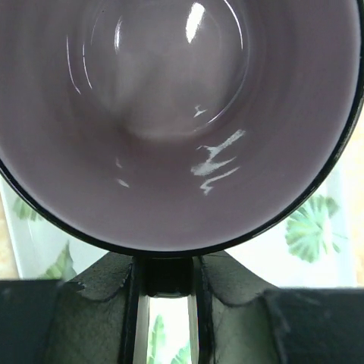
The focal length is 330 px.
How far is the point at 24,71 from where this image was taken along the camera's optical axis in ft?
0.307

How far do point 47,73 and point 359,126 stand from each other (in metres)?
0.341

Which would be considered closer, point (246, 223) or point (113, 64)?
point (246, 223)

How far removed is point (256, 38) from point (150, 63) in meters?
0.041

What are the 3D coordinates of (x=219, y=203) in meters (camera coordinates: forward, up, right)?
(0.101, -0.006, 0.011)

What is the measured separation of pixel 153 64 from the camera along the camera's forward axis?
12.9 cm

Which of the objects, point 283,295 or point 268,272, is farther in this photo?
point 268,272

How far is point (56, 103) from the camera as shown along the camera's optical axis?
0.106m

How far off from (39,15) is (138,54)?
0.040 meters

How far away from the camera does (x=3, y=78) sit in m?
0.085

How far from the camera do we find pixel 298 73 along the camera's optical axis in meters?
0.099

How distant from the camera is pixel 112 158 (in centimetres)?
11.6

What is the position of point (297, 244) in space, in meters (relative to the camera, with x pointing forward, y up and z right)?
(0.334, -0.063, 0.116)

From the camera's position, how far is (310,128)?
0.092m

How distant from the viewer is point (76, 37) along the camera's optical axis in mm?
114

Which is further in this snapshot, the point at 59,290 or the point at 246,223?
the point at 246,223
